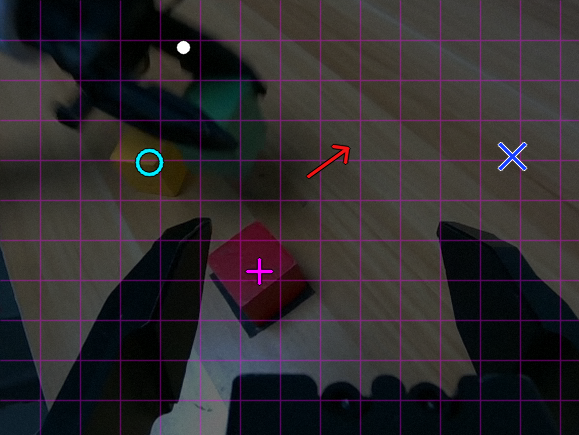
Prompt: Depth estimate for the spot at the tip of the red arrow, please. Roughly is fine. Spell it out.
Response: thirty-one centimetres

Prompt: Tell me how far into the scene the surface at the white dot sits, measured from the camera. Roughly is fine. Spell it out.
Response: twenty-three centimetres

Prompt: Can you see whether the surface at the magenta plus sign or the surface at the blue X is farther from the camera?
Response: the surface at the blue X

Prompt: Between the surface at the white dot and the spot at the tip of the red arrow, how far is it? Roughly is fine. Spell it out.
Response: fourteen centimetres

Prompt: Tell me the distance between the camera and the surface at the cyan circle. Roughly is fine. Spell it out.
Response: twenty-eight centimetres

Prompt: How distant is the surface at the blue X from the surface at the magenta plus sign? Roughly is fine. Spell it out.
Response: twenty centimetres

